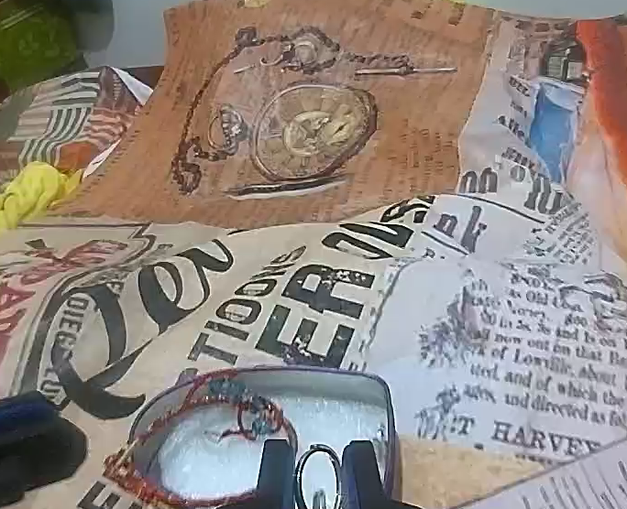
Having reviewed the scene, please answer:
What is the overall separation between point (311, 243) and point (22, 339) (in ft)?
0.589

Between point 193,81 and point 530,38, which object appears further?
point 530,38

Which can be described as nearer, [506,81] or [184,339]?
[184,339]

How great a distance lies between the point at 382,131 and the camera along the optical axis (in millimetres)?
519

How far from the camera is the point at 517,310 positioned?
272mm

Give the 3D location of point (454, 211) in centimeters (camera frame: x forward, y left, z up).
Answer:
(39.2, -9.9, 3.1)

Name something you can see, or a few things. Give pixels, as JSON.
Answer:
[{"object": "heart-shaped tin", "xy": [384, 438]}]

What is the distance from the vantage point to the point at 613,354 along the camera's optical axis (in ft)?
0.791

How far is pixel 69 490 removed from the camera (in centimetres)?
20.5

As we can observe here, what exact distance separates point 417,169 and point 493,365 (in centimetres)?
25.3

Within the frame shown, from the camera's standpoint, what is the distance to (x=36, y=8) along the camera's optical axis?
144.2 centimetres

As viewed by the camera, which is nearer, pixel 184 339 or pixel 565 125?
pixel 184 339

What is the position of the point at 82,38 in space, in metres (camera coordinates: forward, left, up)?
(1.688, 0.756, 0.737)

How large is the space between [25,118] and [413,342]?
1.060 m

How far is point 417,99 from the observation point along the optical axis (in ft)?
1.733

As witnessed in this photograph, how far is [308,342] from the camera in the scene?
0.890 ft

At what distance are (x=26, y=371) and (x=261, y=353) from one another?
14.2 cm

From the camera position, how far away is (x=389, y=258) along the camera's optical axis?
0.309 metres
